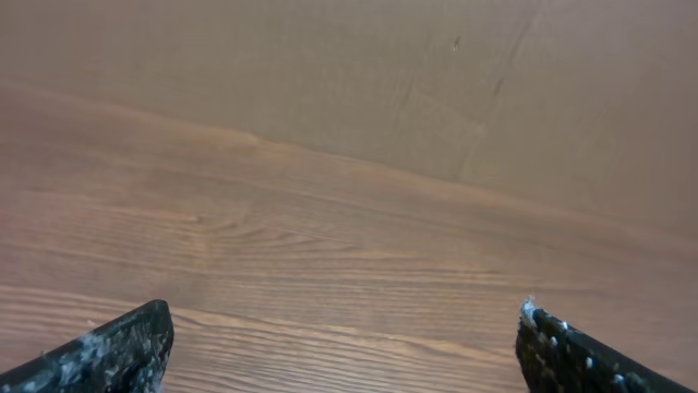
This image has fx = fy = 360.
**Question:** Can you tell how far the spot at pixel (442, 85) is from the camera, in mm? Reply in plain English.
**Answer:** From the lens, the spot at pixel (442, 85) is about 591 millimeters away.

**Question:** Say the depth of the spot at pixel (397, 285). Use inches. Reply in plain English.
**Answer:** The range from the camera to the spot at pixel (397, 285) is 14.8 inches.

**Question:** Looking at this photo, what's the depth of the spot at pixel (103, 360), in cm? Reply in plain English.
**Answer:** The camera is separated from the spot at pixel (103, 360) by 6.9 centimeters.

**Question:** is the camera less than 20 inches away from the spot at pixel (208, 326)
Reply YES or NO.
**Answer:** YES.

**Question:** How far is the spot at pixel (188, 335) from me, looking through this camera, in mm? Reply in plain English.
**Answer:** The depth of the spot at pixel (188, 335) is 263 millimeters.

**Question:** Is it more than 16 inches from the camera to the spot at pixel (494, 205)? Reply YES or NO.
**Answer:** YES.

